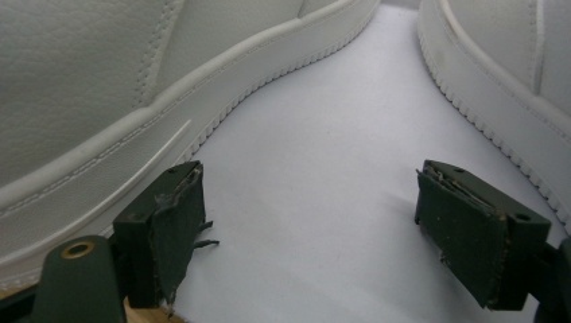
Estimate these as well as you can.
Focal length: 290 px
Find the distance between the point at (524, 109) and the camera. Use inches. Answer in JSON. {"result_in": 4.2}
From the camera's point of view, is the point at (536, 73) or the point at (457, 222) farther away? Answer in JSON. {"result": "point at (536, 73)"}
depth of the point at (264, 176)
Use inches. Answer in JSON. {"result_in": 4.6}
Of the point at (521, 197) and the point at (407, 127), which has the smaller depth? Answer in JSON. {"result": "point at (521, 197)"}
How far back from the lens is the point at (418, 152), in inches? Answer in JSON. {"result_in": 4.9}
